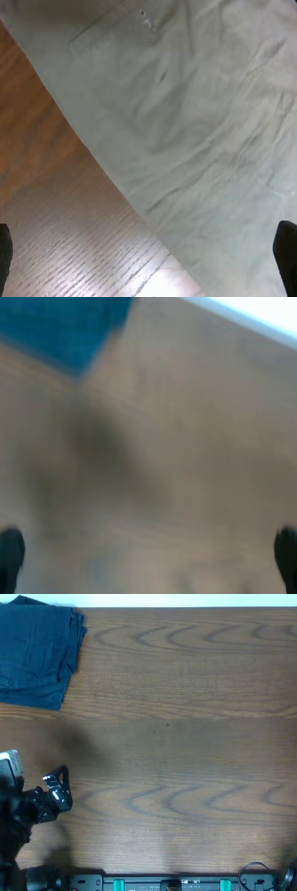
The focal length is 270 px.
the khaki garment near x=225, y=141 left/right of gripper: right
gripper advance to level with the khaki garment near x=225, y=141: 17.6 centimetres
